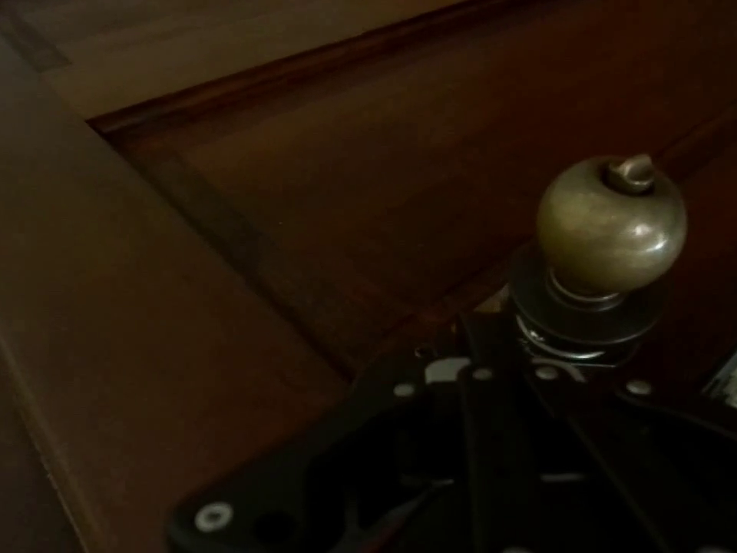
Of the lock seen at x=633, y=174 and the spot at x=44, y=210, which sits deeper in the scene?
the spot at x=44, y=210
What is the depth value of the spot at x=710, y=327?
~10.1 inches
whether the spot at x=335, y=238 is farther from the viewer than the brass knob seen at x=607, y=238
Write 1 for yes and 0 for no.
1
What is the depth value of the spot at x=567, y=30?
~21.5 inches
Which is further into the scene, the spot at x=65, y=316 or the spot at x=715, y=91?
the spot at x=715, y=91
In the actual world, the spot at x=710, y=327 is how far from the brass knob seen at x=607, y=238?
~4.1 inches
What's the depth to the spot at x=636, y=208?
~7.5 inches
